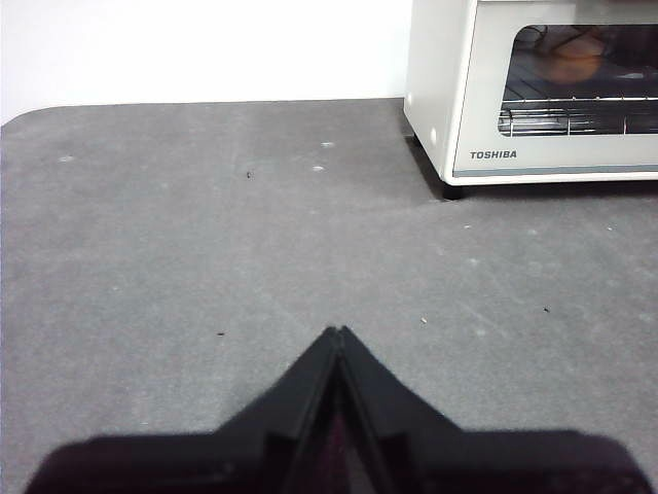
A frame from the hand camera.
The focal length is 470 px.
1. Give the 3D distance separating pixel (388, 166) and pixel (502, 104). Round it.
It comes to 16cm.
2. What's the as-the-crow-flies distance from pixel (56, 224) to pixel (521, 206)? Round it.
roughly 42cm
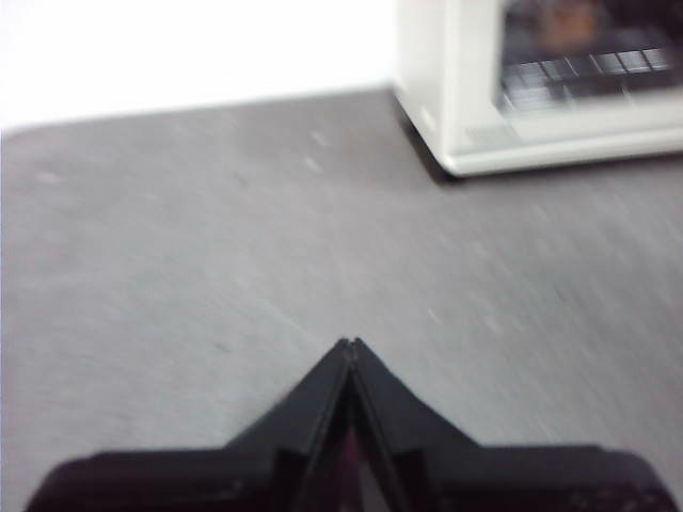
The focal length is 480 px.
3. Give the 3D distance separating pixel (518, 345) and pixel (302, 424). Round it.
It comes to 23cm.
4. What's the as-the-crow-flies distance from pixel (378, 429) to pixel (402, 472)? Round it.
roughly 2cm
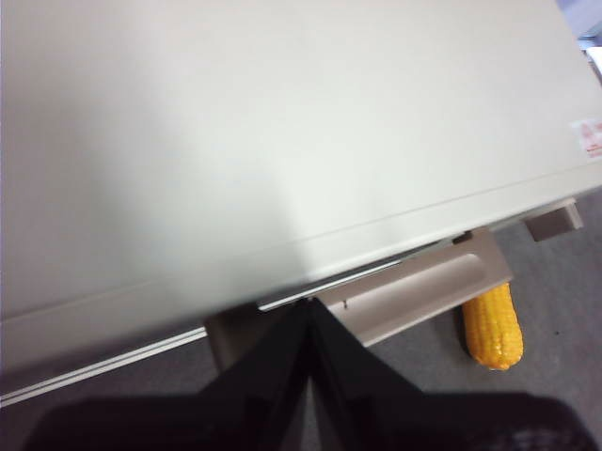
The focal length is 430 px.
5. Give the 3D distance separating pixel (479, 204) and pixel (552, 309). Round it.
It comes to 39cm.
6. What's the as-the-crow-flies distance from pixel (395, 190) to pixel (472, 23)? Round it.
roughly 13cm
